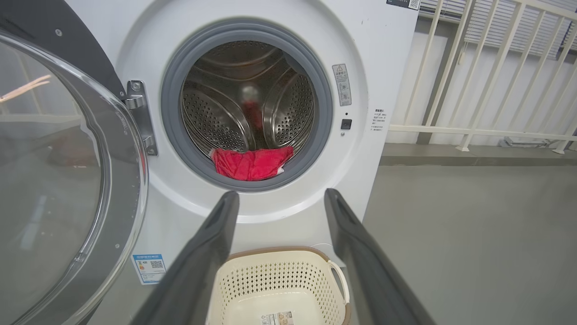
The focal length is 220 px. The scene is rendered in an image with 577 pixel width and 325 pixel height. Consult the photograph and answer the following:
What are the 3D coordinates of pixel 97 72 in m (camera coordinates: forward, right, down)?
(0.287, -0.259, -0.139)

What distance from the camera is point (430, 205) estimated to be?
3.606ft

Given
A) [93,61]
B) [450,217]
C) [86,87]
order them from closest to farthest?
[86,87] → [93,61] → [450,217]

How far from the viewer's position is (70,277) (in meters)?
0.262

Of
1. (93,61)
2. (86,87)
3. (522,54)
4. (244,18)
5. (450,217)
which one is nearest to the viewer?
(86,87)

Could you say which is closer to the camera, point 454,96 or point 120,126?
point 120,126

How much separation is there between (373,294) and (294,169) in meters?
0.456

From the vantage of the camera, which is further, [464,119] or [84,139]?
[464,119]

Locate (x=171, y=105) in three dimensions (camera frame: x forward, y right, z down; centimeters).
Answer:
(40.7, -22.0, -12.8)

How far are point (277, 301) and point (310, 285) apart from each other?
100 millimetres

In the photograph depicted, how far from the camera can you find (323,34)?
1.295 ft

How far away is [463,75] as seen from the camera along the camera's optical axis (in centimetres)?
153.0

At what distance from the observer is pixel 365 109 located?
461 mm

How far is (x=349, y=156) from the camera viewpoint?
1.692 feet

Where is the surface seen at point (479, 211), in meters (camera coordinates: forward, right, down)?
(1.076, 0.955, 0.181)

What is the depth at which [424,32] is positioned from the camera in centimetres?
132.7

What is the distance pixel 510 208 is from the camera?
43.73 inches

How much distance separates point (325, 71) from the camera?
428 millimetres

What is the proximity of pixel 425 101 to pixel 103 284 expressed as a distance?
200.3 centimetres

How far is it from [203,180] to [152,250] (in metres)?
0.226

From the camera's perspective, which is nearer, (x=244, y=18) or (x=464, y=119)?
(x=244, y=18)

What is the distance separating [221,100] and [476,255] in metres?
1.092

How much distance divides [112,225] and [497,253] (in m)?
1.206
